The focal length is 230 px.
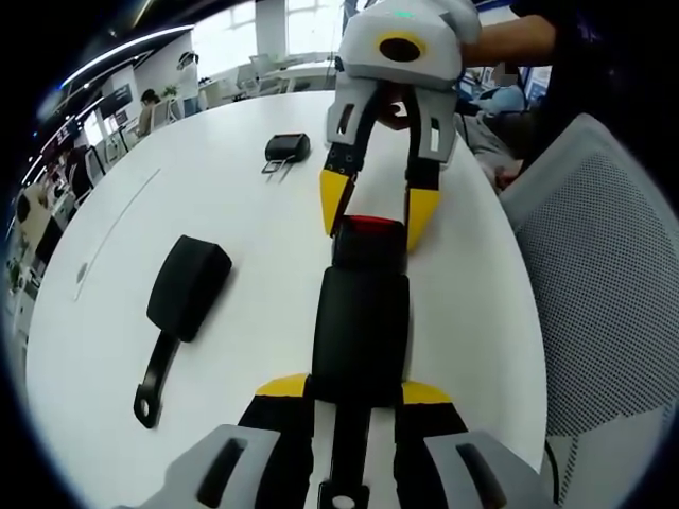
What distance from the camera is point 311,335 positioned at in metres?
0.143

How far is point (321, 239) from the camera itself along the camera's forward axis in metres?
0.186

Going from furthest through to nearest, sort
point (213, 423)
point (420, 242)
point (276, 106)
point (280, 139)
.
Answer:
point (276, 106), point (280, 139), point (420, 242), point (213, 423)

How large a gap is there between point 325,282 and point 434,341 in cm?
8.5

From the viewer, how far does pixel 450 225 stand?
20.0cm

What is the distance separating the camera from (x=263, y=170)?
0.244 m

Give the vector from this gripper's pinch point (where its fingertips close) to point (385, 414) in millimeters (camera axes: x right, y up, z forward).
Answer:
(19, -30, 1)

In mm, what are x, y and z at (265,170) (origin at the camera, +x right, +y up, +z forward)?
(-105, 126, 247)

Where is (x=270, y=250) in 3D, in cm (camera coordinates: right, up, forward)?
(-6.7, 1.7, 17.9)

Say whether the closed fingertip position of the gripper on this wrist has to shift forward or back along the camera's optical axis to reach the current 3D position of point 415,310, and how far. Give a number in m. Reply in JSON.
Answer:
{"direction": "forward", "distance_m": 0.038}

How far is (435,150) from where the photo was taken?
139 mm

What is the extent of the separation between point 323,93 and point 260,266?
60.6 cm

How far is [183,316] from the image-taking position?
12.2 centimetres

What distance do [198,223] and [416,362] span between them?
0.799 ft

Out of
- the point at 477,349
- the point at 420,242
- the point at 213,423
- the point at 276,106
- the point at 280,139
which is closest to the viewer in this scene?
the point at 213,423

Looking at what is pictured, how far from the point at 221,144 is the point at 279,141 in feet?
0.552

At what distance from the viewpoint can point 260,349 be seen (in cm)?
13.6

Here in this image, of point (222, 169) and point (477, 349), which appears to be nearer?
point (477, 349)

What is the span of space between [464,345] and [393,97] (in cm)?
20.8

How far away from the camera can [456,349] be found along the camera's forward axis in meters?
0.138

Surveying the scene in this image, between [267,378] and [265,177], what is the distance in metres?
0.217

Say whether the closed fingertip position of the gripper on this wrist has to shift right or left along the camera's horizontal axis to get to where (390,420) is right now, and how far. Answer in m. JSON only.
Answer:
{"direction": "right", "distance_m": 0.022}

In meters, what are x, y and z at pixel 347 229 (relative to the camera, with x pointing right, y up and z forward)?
(-0.002, 0.030, 0.161)

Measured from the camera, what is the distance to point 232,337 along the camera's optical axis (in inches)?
5.48

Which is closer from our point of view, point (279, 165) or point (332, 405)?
point (332, 405)

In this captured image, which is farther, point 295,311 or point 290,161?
point 290,161

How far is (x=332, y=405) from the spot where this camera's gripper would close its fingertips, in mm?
27
